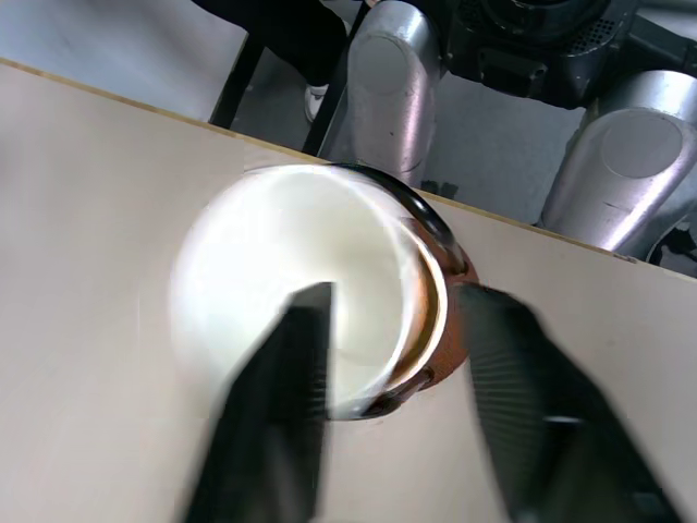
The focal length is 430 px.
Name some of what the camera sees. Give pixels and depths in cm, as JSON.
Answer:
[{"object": "top cup", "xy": [272, 245], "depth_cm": 16.4}]

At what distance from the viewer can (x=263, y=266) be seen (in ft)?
0.548

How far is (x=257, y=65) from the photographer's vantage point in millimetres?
1036

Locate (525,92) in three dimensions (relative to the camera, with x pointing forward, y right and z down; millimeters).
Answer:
(339, 140, -136)

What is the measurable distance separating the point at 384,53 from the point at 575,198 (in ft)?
0.690

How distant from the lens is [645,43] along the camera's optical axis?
302 millimetres

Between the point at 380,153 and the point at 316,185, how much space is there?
320 millimetres

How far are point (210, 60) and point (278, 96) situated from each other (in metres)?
0.166

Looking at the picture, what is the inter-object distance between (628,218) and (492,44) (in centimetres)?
18.6

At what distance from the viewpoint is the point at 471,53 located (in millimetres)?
342

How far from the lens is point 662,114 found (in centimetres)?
29.9

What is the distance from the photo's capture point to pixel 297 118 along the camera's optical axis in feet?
3.313

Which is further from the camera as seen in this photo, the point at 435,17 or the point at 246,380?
the point at 435,17

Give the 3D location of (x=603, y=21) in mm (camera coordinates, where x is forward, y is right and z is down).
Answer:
(293, 177, -168)

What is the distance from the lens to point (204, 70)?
0.941 m

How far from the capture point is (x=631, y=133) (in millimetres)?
316

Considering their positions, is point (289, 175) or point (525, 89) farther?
point (525, 89)

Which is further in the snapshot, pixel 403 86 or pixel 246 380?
pixel 403 86
